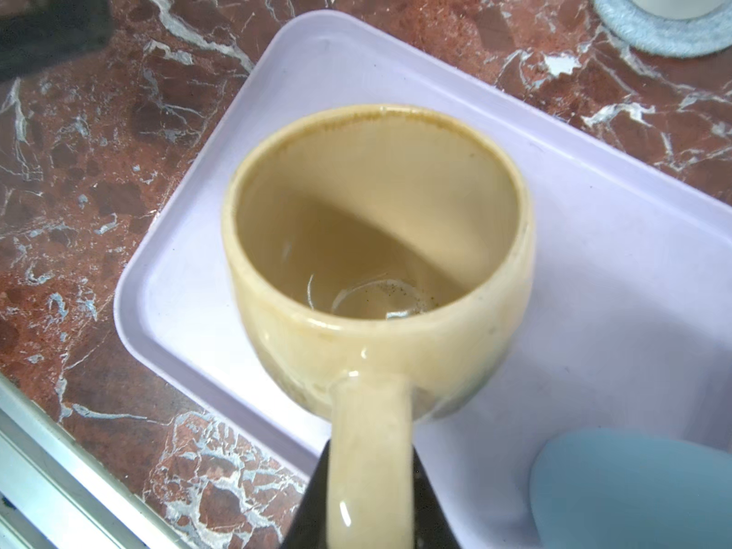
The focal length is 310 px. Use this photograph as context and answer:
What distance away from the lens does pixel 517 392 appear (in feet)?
0.537

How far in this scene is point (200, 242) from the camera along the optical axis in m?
0.184

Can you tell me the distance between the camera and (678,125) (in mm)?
186

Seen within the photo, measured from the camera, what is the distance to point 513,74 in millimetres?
195

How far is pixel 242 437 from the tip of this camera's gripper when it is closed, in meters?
0.106

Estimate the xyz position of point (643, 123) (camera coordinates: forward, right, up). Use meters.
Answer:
(0.187, 0.166, 0.084)

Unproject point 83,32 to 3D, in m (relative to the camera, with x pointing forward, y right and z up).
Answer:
(0.081, -0.074, 0.059)

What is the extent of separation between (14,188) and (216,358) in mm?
175

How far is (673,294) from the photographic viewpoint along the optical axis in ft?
0.551

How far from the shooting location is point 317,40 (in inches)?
7.82

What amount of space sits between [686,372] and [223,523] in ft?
0.837

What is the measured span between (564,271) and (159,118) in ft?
0.866

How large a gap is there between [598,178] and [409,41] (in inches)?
5.53

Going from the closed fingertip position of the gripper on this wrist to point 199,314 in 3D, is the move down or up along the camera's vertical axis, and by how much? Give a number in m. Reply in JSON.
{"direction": "up", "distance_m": 0.030}

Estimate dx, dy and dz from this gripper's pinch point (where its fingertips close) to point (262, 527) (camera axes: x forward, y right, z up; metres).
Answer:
(0.069, -0.053, -0.074)

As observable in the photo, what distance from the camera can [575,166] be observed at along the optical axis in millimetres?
181

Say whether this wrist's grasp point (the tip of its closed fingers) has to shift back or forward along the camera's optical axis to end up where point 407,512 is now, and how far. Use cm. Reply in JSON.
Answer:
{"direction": "back", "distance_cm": 3.4}

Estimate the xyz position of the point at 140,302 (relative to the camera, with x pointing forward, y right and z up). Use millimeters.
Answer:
(178, -130, -15)

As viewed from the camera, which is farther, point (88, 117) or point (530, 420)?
point (88, 117)

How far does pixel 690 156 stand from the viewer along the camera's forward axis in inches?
7.19

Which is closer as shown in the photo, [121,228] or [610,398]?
[610,398]

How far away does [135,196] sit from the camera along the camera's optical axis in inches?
7.65

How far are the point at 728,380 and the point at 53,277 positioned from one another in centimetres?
38.0
